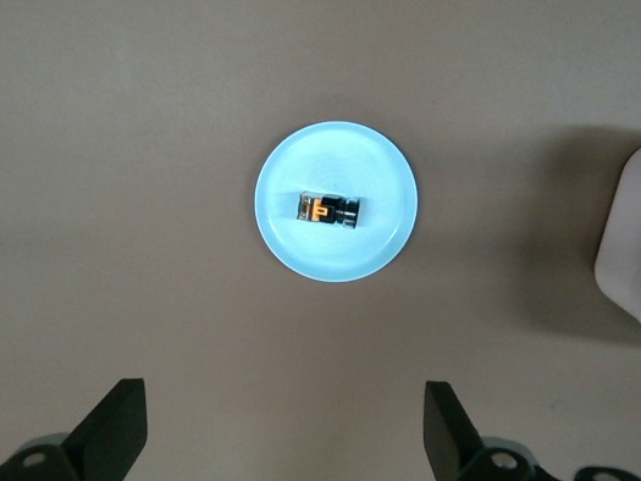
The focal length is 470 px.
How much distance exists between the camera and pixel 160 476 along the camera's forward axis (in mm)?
654

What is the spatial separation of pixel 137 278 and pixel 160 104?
0.701 feet

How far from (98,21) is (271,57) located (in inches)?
7.68

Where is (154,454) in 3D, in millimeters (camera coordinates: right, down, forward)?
(-226, 292, 645)

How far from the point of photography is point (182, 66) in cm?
52.2

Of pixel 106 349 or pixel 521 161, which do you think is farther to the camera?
pixel 106 349

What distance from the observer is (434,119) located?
53.6cm

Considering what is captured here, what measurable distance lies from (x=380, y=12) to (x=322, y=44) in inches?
2.78

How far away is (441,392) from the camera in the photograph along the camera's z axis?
0.14 meters

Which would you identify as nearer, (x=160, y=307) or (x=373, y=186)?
(x=373, y=186)

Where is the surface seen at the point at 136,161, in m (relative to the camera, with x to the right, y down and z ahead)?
(-0.216, -0.092, 0.547)

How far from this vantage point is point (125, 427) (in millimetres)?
136

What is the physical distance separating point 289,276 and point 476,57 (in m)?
0.33

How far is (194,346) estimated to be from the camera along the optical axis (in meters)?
0.60

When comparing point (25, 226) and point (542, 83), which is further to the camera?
point (25, 226)

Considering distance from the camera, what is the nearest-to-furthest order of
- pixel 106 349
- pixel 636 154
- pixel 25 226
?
pixel 636 154
pixel 25 226
pixel 106 349

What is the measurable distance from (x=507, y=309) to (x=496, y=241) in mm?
90

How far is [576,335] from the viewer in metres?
0.60

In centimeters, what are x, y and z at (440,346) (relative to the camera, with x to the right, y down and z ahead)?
(15.2, 13.4, 60.5)

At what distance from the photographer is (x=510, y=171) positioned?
0.55m

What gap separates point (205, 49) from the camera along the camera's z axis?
51.7 cm

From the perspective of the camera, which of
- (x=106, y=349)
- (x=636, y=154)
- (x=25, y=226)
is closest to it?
(x=636, y=154)

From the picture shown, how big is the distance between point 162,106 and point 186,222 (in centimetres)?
13.6
